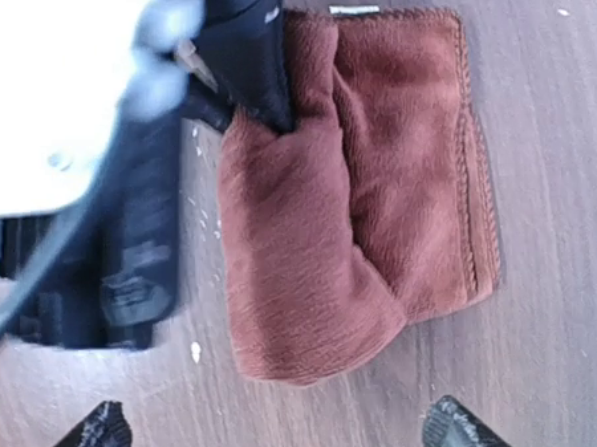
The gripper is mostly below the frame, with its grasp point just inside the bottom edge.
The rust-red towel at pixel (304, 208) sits 3.1 inches from the gripper's fingertips.
